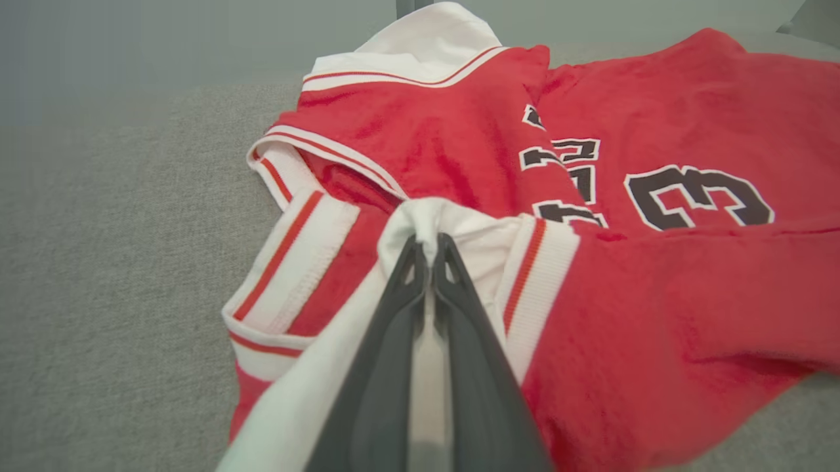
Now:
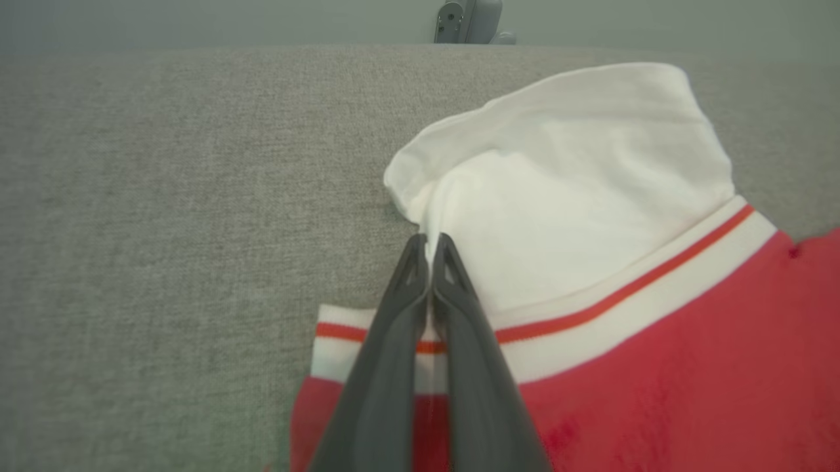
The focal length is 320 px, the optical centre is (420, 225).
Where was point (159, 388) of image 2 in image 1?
[214, 190]
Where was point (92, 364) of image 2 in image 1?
[180, 187]
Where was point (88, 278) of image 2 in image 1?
[175, 161]
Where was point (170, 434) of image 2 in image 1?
[219, 203]
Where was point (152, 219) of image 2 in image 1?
[205, 138]
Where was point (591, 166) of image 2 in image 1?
[438, 82]
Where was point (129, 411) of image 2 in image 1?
[199, 199]
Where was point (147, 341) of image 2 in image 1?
[207, 176]
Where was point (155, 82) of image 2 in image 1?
[198, 90]
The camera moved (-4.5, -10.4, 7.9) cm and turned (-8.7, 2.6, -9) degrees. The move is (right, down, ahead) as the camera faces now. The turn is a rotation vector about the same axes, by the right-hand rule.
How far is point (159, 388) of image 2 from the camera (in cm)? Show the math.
In image 1: (214, 190)
Lens distortion: too large to triangulate
Estimated depth ~ 7.9 cm
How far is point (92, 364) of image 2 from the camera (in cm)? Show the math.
In image 1: (180, 187)
Lens distortion: too large to triangulate
Estimated depth ~ 7.9 cm
